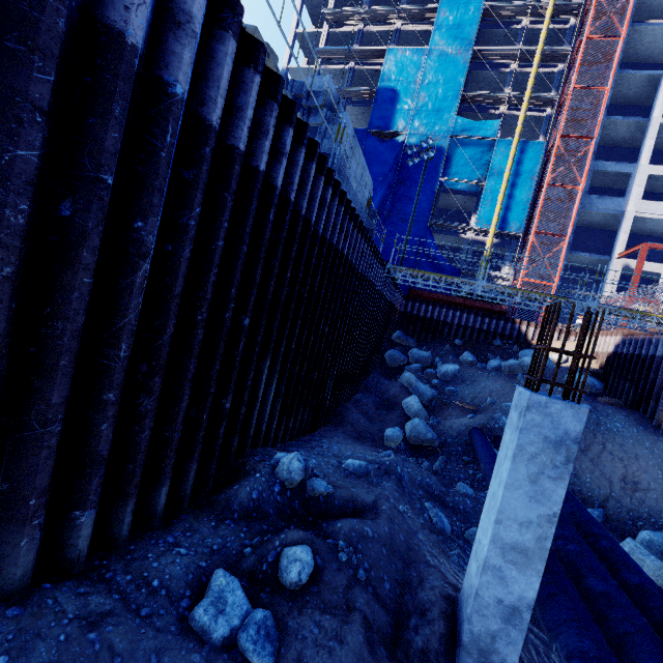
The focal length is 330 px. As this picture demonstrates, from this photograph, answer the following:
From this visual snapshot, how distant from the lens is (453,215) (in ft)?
118

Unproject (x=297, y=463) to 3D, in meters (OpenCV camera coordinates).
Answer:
(-0.55, 2.15, 5.40)

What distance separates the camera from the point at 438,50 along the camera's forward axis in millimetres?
31188

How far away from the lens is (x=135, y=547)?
3695 mm

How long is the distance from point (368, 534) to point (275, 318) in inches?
149

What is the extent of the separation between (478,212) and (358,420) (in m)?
25.4

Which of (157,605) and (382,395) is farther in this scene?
(382,395)

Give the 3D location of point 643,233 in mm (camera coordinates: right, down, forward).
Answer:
(29237, -9164, 31031)

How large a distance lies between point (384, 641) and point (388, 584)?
782 millimetres

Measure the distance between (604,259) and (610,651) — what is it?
1325 inches

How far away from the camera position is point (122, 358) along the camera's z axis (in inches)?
121

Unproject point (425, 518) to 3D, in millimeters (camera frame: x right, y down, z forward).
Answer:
(2141, 4270, 7570)

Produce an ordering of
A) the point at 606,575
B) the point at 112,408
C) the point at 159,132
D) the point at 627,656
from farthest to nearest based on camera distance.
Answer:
1. the point at 606,575
2. the point at 627,656
3. the point at 112,408
4. the point at 159,132

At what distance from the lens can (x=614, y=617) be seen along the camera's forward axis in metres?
4.75

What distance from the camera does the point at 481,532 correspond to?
4.33m

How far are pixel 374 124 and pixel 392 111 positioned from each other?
1999 millimetres

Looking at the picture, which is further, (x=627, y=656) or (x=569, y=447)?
(x=627, y=656)

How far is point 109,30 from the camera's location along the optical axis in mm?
2393

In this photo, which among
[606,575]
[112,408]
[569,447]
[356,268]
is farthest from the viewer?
[356,268]

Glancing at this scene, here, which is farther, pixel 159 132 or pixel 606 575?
pixel 606 575

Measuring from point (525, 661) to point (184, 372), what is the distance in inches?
250

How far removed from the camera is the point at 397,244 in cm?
3184

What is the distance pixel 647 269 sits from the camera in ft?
91.2
